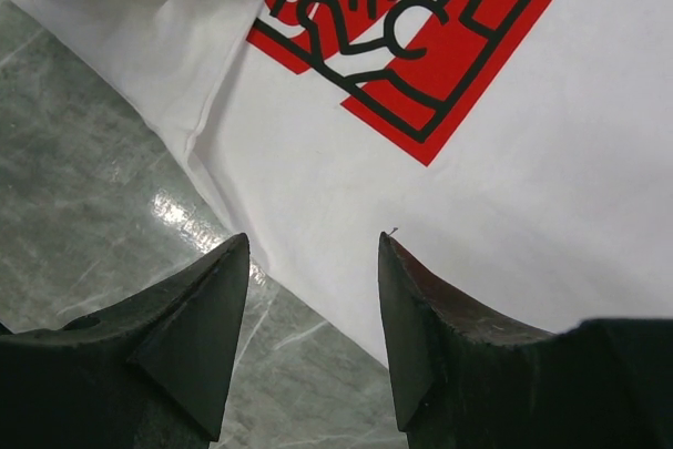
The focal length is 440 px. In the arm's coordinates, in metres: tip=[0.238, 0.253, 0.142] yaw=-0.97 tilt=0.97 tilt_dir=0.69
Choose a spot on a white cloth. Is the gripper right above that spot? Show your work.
White cloth: pixel (541, 211)
Where the gripper would land: (347, 241)
Gap right in the image ≈ 0.120 m
Gap up in the image ≈ 0.019 m
Image right, in the arm's axes = (cos(yaw), sin(yaw)) = (cos(-0.97), sin(-0.97)) = (0.565, -0.825)
Image up, in the arm's axes = (-sin(yaw), cos(yaw)) = (0.825, 0.565)
Move = gap right · image right + gap up · image up = 0.120 · (0.565, -0.825) + 0.019 · (0.825, 0.565) = (0.083, -0.088) m
Target = tip + move = (0.238, 0.253) + (0.083, -0.088) = (0.321, 0.165) m
Length of the move = √(0.083² + (-0.088)²) = 0.121 m
Lined up (within 0.02 m)? 0.121 ≥ 0.02, so no
